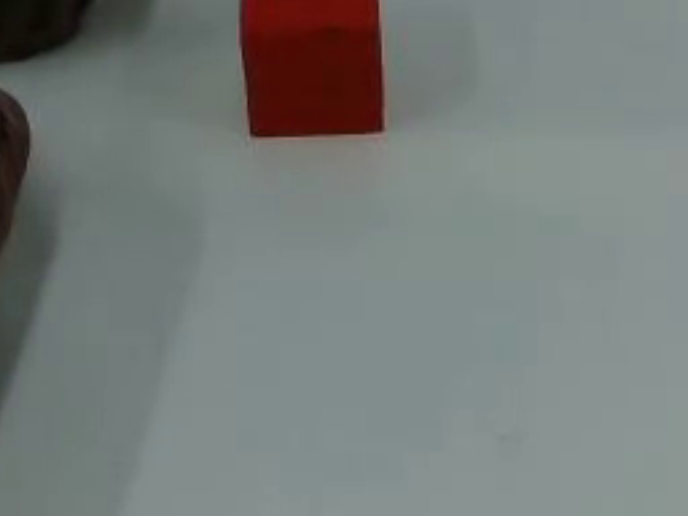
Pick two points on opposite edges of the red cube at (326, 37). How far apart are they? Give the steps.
True size ≈ 4.8 cm
Edge pixels: (240, 41), (382, 35)
Size in pixels = √((382 - 240)² + (41 - 35)²) = 142 px
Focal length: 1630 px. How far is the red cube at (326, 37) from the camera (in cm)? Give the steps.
Distance = focal length × true size / size in pixels = 1630 × 4.8 / 142 = 55.1 cm
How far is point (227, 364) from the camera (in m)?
0.524
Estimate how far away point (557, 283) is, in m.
0.539
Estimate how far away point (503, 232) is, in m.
0.556
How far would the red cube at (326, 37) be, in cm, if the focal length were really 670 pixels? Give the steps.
Distance = focal length × true size / size in pixels = 670 × 4.8 / 142 = 22.6 cm
